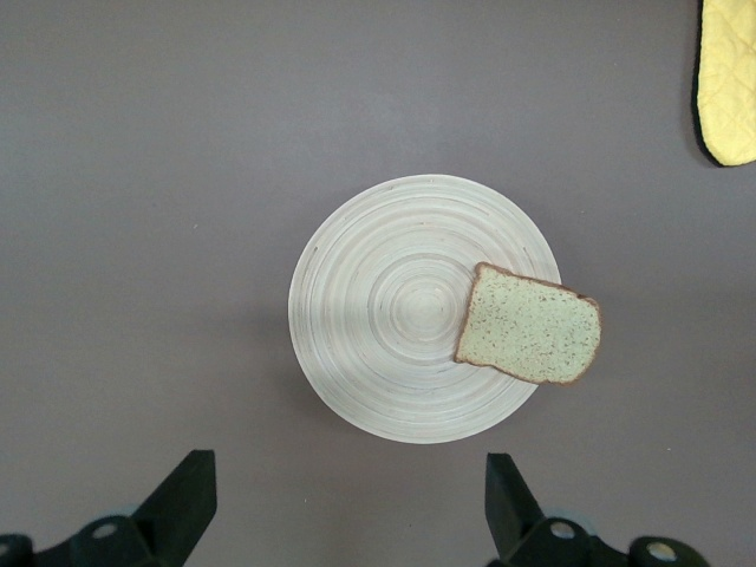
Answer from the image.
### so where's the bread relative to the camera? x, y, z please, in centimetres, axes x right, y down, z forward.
15.9, 5.6, 49.3

